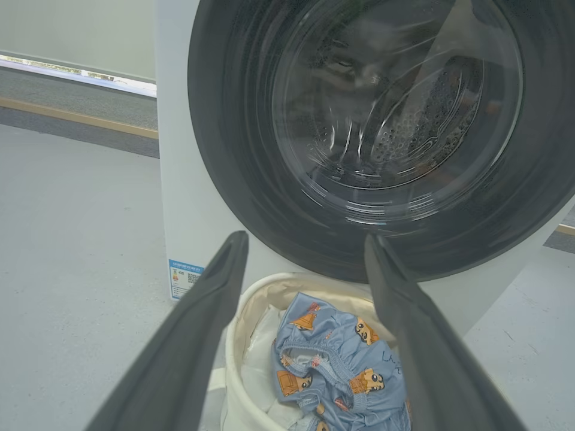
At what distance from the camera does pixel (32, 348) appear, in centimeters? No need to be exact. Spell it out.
fifty-four centimetres
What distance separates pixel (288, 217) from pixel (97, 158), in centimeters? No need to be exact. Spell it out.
one hundred three centimetres
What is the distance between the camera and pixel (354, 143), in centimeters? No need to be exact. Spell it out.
forty-two centimetres
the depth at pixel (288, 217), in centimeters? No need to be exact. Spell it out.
forty-four centimetres
